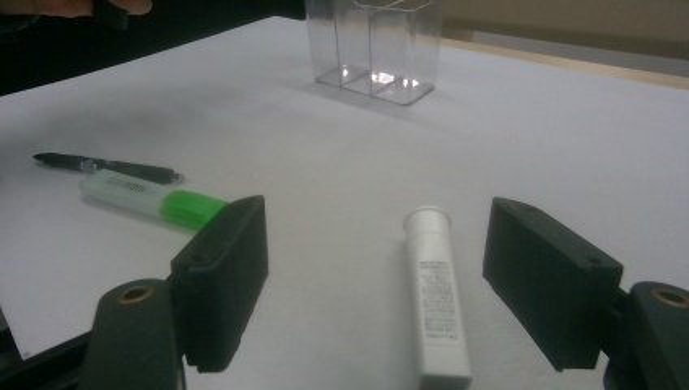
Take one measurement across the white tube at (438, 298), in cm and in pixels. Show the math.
True size ≈ 1.8 cm
Opposite edges: (414, 301), (456, 297)
Size in pixels = √((456 − 414)² + (301 − 297)²) = 42 px
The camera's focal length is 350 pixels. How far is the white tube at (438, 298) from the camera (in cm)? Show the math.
Depth = focal length × true size / size in pixels = 350 × 1.8 / 42 = 15.0 cm
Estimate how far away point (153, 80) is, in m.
0.432
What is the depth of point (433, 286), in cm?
15.9
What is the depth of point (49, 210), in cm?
25.2
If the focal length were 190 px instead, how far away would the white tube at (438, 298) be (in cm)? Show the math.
Depth = focal length × true size / size in pixels = 190 × 1.8 / 42 = 8.1 cm
